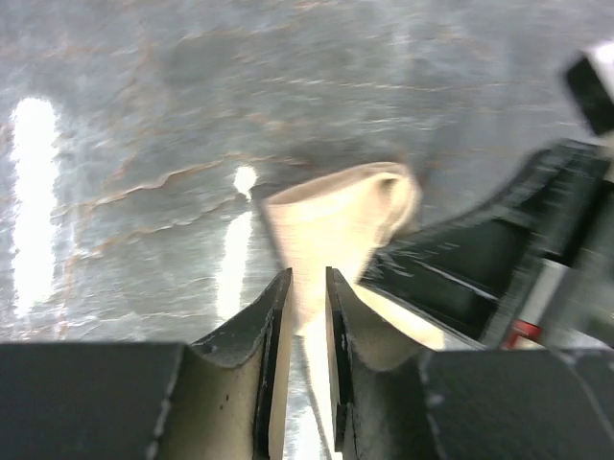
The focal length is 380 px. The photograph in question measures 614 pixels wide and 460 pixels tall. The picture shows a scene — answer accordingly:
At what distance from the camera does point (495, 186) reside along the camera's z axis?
262 mm

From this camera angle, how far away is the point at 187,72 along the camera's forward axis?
0.159m

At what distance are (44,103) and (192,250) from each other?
8.4 cm

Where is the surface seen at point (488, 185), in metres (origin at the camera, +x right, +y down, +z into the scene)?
(0.122, -0.032, 0.259)

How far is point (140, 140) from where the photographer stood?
15.9cm

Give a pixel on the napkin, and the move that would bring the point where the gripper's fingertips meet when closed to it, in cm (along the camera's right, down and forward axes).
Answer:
(336, 216), offset (1.3, -2.6, 3.7)

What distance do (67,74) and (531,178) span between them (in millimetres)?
195

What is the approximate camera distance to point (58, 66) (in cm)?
14.0

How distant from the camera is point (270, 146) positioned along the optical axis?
7.26 inches

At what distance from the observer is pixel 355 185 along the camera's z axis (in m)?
0.191

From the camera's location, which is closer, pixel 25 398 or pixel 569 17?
pixel 25 398

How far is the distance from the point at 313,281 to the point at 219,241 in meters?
0.051

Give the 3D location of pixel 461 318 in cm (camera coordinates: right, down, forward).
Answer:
(6.9, 4.0, 17.4)

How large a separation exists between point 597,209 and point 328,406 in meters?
0.200

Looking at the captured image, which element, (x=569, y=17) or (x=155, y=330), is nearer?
(x=155, y=330)

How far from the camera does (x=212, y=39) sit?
0.522 feet

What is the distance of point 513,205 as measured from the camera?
0.165 m
